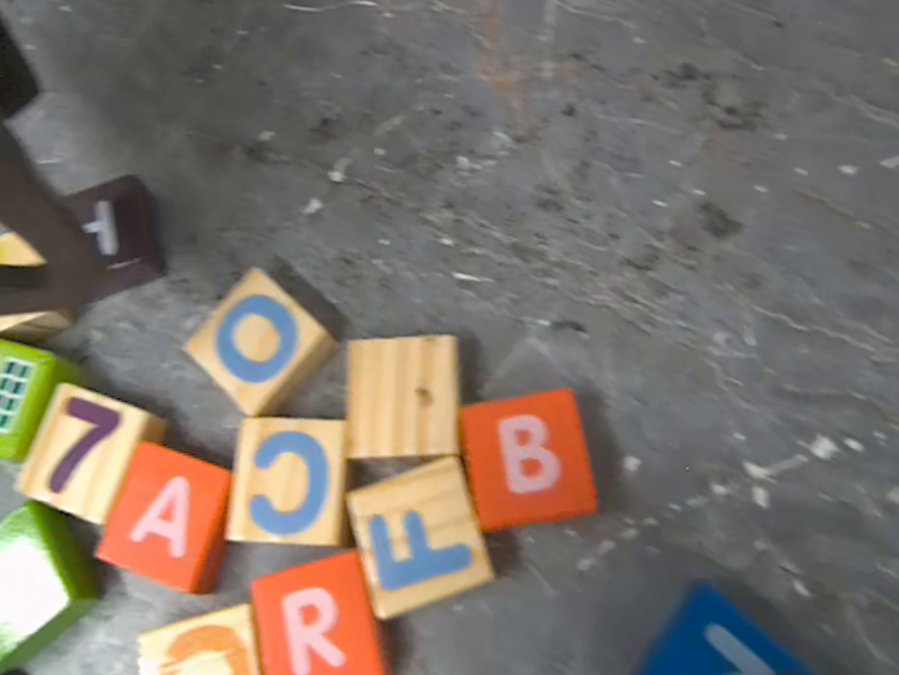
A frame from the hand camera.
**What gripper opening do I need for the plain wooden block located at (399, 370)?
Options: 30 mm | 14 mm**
30 mm

